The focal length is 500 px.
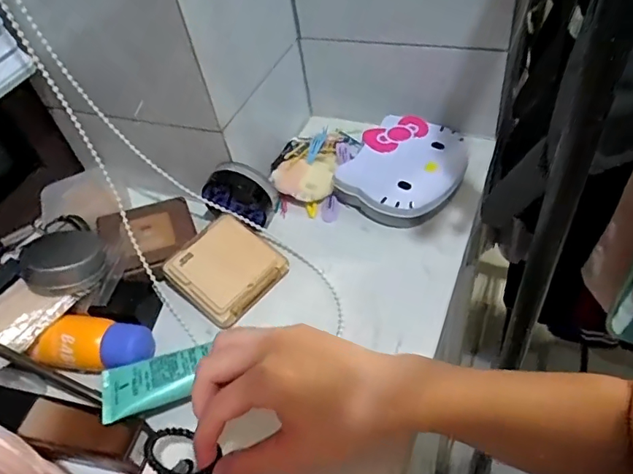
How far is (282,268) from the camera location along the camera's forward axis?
0.413 metres

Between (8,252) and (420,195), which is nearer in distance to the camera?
(420,195)

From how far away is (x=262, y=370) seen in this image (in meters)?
0.262

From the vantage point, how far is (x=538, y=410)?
0.323m

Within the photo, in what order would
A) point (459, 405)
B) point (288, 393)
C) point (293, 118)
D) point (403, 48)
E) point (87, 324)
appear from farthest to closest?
point (293, 118)
point (403, 48)
point (87, 324)
point (459, 405)
point (288, 393)

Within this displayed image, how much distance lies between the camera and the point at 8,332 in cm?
35.3

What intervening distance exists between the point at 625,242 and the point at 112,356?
2.280ft

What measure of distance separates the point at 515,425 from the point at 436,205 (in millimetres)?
184

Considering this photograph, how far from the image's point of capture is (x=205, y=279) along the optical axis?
403 mm

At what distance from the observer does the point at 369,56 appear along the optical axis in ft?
1.618

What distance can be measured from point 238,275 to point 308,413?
167 millimetres

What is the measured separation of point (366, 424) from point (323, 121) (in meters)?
0.370

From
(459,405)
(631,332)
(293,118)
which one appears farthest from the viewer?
(631,332)

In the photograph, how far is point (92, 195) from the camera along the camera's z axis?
19.36 inches

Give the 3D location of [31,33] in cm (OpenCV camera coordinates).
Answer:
(-21.4, -15.3, 36.9)

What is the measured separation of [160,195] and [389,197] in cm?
23.9

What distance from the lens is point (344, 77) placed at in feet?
1.722

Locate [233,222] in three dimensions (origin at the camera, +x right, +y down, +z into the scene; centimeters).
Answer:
(-7.1, -1.2, 42.5)

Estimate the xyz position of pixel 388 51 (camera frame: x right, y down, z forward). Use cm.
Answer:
(6.8, -17.8, 48.0)

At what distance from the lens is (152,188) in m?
0.515

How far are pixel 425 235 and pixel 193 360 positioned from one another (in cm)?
21.9

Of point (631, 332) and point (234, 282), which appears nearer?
point (234, 282)
